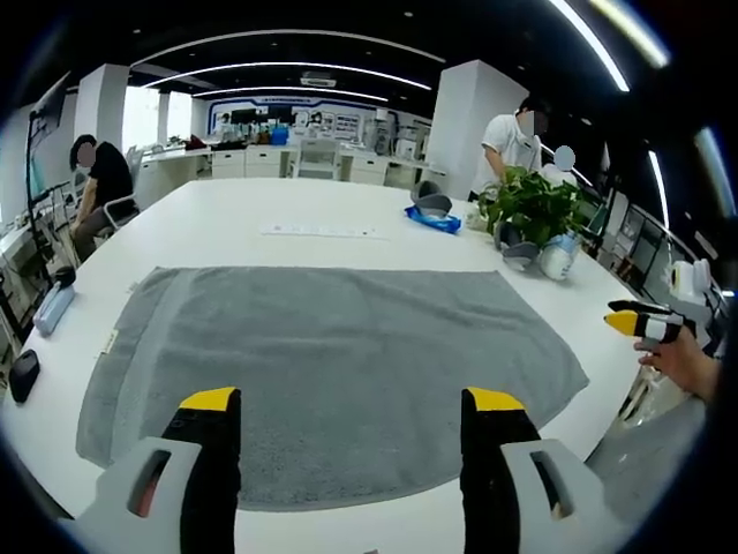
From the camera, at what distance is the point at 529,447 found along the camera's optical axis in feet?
0.17

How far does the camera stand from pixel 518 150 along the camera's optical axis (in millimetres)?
1217

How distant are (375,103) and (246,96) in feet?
10.84

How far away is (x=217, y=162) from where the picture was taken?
216.4 cm

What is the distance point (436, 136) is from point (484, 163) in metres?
2.37

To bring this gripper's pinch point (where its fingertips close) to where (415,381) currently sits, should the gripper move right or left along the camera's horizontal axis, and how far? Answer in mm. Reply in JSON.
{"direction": "right", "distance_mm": 62}

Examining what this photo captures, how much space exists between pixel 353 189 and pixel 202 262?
70.2 cm

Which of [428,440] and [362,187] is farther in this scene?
[362,187]

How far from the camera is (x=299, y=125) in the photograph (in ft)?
16.46

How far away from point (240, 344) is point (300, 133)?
3383 mm

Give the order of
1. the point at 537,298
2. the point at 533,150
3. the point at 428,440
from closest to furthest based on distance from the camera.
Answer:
the point at 428,440 → the point at 537,298 → the point at 533,150

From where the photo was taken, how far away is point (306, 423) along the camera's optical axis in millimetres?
190

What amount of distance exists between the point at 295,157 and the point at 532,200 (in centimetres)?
259.8

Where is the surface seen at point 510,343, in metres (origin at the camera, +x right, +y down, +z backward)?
(0.229, 0.095, -0.316)

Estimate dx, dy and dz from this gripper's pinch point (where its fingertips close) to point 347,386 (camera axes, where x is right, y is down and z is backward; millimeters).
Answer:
(-11, 56, -108)

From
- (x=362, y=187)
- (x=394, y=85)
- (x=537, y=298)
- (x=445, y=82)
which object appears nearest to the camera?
(x=537, y=298)

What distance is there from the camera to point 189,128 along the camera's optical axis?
4.08m

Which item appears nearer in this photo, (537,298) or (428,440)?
(428,440)

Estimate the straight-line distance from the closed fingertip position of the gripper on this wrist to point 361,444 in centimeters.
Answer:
10.7

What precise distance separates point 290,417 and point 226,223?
0.49 metres

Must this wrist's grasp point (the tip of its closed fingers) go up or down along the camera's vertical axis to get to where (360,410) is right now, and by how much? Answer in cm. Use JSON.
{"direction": "down", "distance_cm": 7.2}

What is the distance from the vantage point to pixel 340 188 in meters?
0.93

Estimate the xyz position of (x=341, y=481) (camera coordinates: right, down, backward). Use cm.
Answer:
(-1.5, 16.1, -14.7)

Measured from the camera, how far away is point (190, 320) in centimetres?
25.8

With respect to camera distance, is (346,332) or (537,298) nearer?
(346,332)

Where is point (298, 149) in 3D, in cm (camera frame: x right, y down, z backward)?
(-71.2, -149.0, -242.2)

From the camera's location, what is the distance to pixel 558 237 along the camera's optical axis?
525 millimetres
